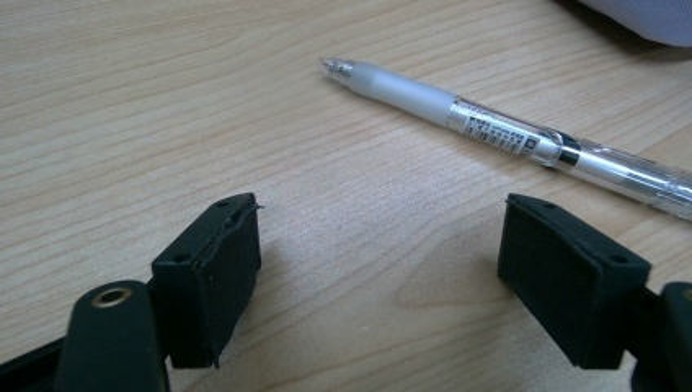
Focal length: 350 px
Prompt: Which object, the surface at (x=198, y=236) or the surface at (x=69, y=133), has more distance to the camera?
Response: surface at (x=69, y=133)

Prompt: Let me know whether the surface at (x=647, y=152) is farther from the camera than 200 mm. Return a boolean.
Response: False

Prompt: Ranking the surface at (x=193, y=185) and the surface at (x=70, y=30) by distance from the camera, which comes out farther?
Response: surface at (x=70, y=30)

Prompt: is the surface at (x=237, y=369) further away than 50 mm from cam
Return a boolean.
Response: True

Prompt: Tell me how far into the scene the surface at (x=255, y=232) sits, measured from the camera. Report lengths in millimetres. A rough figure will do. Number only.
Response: 87

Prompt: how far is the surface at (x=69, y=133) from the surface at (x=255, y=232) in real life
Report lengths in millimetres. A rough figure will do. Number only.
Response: 95

